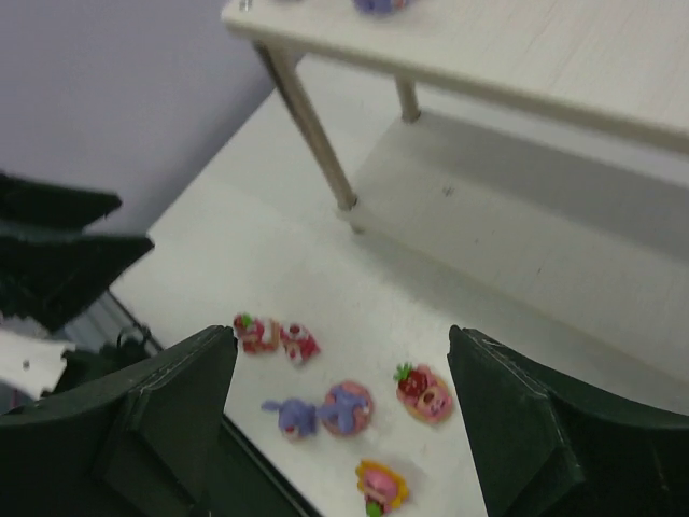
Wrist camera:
<question>Which way should the gripper move sideways to back away from the thin leg located at (x=278, y=64), right or left, from the camera's view?</question>
<answer>right</answer>
<question>When a scanner sweeps this picture from top to bottom, does it reach the purple bunny located at (x=295, y=414) earlier than the thin leg located at (x=278, y=64)?</question>
<answer>no</answer>
<question>On which side of the thin leg located at (x=278, y=64), right or left as the camera sees it, should a brace go so it doesn't tip when the gripper pushes it sideways?</question>
<answer>left</answer>
<question>If y grows downward from the top of the photo, does the thin leg located at (x=278, y=64) have a smaller y than the purple-blue bunny located at (x=338, y=411)?</question>
<answer>yes</answer>
